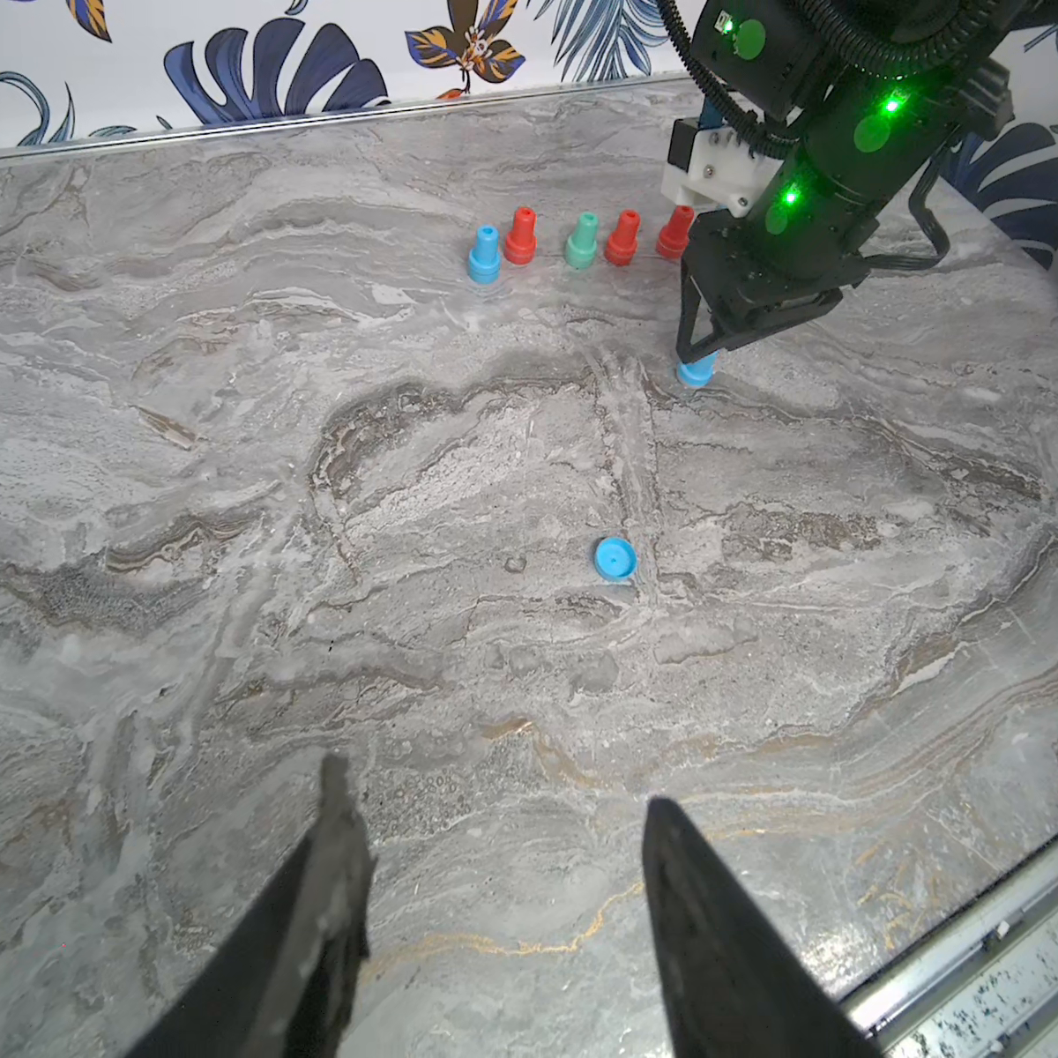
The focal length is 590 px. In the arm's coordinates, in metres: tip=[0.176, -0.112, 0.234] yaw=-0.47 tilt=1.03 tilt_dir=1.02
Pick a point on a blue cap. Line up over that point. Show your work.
Blue cap: at (614, 556)
Spot straight below the gripper: (442, 875)
Gap right in the picture: about 0.100 m
Gap up in the picture: about 0.164 m
Picture right, in the arm's axes = (cos(yaw), sin(yaw)) = (cos(-0.47), sin(-0.47)) = (0.892, -0.453)
Picture up, in the arm's axes = (-sin(yaw), cos(yaw)) = (0.453, 0.892)
Move = gap right * picture right + gap up * picture up = 0.100 * (0.892, -0.453) + 0.164 * (0.453, 0.892) = (0.163, 0.101) m
Target = tip + move = (0.176, -0.112) + (0.163, 0.101) = (0.339, -0.011) m
Distance to move = sqrt(0.163^2 + 0.101^2) = 0.192 m
Lined up before moving (within 0.02 m)? 0.192 >= 0.02, so no
